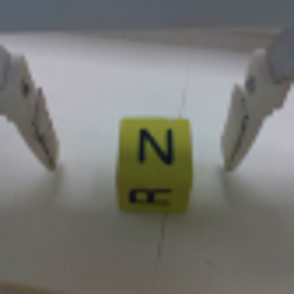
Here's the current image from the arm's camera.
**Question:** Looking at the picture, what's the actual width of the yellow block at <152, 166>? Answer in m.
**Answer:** Just about 0.031 m.

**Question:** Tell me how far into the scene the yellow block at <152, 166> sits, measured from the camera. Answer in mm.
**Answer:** Approximately 160 mm.

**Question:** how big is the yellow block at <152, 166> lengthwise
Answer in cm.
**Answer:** Roughly 4.4 cm at its longest.

